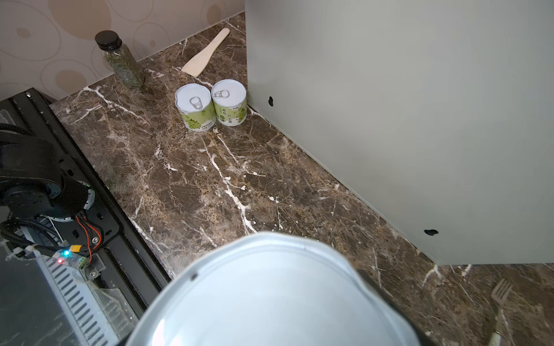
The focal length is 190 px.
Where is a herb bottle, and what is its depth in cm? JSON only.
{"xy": [116, 53], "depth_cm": 40.5}
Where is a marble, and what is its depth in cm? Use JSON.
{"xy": [202, 189], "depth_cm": 39.6}
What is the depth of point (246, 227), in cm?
37.5
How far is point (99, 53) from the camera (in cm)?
49.5
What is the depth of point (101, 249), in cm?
33.3
